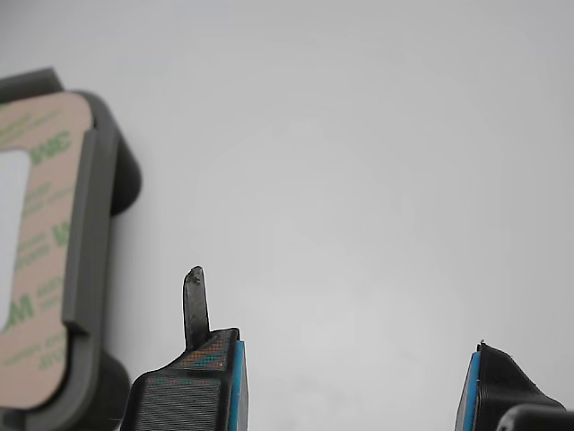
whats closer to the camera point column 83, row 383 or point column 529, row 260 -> Point column 83, row 383
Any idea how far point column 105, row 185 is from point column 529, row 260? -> 20.6 cm
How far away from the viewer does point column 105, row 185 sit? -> 27.1 cm
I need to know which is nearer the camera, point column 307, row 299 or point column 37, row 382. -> Point column 37, row 382
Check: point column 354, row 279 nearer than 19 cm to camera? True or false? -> False
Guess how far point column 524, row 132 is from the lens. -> 31.7 cm
